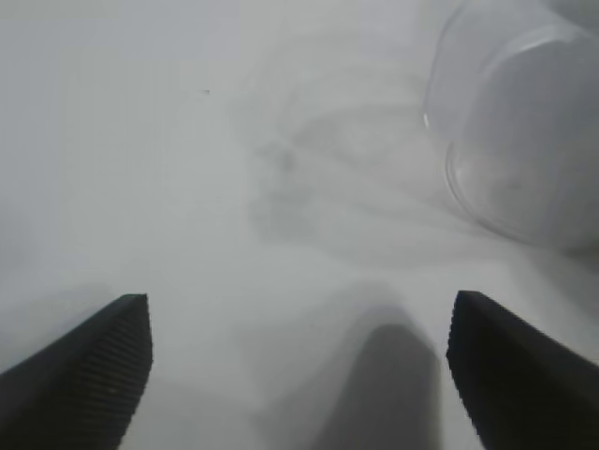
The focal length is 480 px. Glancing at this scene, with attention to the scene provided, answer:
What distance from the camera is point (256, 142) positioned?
19.7cm

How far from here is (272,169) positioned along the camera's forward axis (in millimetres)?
189

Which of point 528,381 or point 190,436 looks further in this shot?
point 190,436

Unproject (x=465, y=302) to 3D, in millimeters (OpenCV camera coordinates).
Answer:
(37, 21, 113)

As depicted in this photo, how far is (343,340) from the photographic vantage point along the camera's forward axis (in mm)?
152

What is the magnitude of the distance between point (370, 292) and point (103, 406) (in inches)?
3.52

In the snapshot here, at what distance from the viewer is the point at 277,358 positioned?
0.152 metres

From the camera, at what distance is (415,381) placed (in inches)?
5.61

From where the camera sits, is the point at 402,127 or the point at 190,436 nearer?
the point at 190,436

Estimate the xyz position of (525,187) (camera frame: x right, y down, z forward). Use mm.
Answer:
(75, -8, 166)

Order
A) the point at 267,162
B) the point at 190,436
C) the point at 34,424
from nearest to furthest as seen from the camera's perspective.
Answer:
1. the point at 34,424
2. the point at 190,436
3. the point at 267,162

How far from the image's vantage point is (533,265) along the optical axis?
0.524ft

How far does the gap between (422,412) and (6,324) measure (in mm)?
135

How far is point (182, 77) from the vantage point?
0.713 ft

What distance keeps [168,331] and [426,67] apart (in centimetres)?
15.0

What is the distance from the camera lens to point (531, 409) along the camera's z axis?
0.086 metres

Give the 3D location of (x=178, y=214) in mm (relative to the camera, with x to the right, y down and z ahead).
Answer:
(-47, 1, 178)

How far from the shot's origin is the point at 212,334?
157mm

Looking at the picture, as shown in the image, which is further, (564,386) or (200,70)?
(200,70)

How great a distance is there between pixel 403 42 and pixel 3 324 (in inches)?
7.61

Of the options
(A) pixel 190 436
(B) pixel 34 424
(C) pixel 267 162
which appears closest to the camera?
(B) pixel 34 424

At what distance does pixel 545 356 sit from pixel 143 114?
0.174 metres

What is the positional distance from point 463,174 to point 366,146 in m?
0.040
